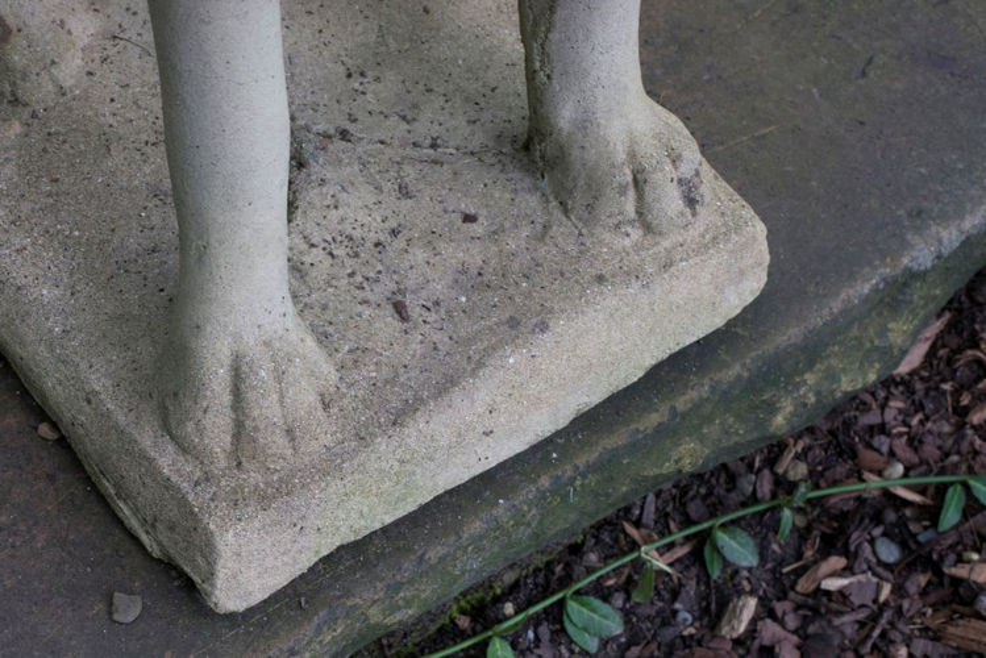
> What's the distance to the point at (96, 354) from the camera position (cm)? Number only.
91
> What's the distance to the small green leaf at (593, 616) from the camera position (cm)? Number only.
105
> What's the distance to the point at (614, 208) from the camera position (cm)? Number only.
96
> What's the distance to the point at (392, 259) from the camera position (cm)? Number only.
94
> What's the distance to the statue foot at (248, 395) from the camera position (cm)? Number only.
86
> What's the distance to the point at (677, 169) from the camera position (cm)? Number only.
96
